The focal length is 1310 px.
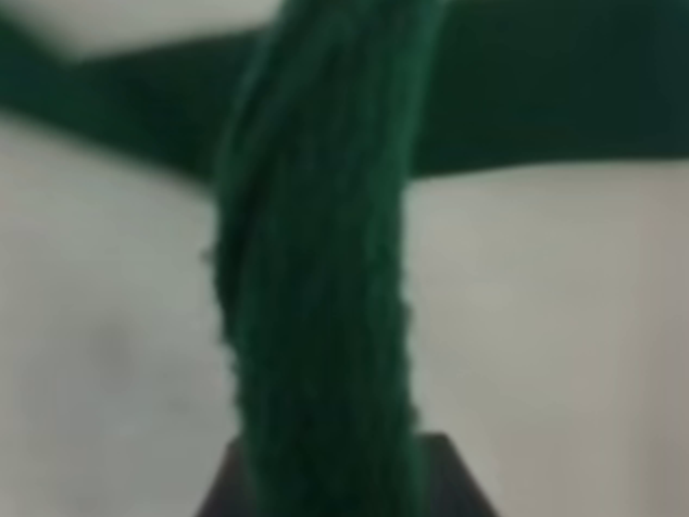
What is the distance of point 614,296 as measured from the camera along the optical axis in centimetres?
34.3

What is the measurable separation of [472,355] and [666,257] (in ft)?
0.182

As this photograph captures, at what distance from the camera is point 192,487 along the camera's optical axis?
0.340 metres

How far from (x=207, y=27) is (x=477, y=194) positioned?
0.079 m

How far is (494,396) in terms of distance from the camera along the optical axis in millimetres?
344

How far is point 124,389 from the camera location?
1.106ft

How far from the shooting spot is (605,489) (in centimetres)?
35.1

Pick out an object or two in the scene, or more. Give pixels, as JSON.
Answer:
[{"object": "strap", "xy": [324, 229]}]

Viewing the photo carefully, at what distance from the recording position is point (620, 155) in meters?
0.334

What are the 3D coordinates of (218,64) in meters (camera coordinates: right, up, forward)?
(-0.031, 0.048, 0.324)

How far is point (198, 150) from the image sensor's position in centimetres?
32.8

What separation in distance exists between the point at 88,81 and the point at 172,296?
0.191 feet

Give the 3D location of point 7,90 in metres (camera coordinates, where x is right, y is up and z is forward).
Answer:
(-0.083, 0.042, 0.323)

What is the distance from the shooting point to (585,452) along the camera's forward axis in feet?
1.145

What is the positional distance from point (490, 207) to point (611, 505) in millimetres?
86
